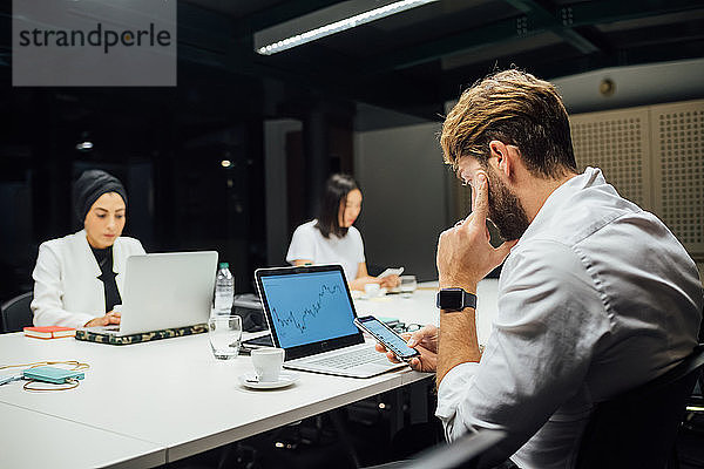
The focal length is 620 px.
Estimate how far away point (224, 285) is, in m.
2.790
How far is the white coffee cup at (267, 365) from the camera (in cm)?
143.0
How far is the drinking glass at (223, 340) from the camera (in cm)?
174.7
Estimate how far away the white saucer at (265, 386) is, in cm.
142.3
